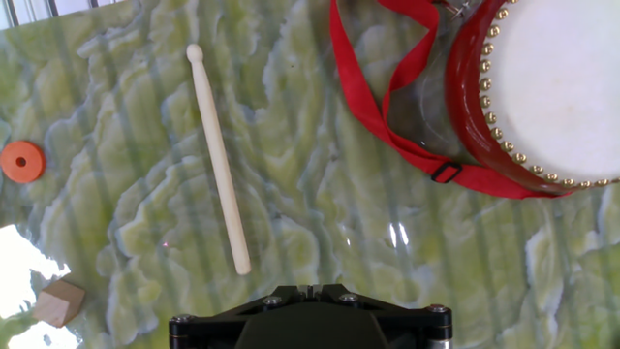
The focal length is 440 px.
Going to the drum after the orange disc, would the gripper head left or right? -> right
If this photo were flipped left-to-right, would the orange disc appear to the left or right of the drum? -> right
